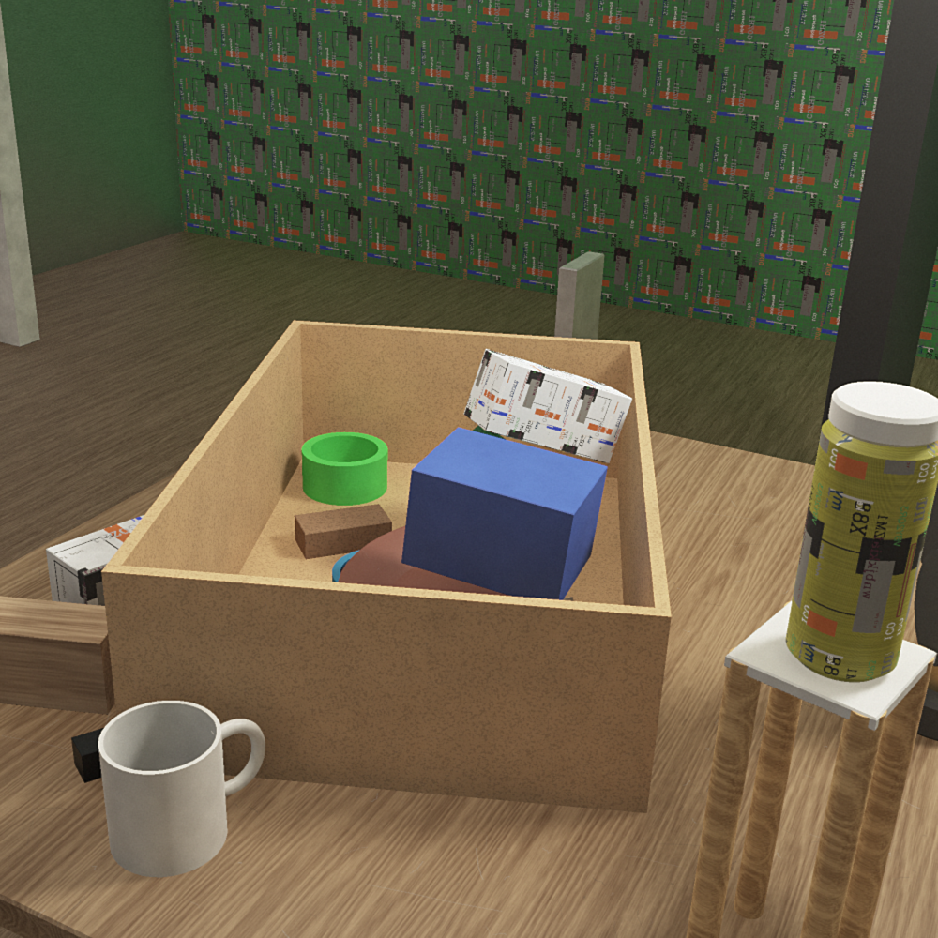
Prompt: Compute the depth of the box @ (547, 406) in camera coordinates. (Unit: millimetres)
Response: 1151 mm

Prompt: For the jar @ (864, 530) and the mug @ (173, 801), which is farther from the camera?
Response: the mug

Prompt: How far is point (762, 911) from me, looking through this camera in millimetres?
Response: 795 mm

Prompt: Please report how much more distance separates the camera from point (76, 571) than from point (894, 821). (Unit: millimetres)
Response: 323 mm

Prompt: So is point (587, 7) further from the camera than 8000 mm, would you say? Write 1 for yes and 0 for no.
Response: 0

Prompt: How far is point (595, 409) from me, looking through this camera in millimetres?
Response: 1170 mm

